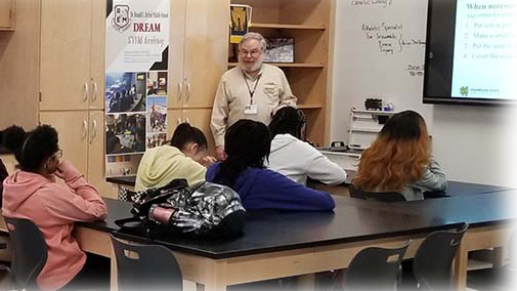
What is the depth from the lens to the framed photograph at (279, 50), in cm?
804.7
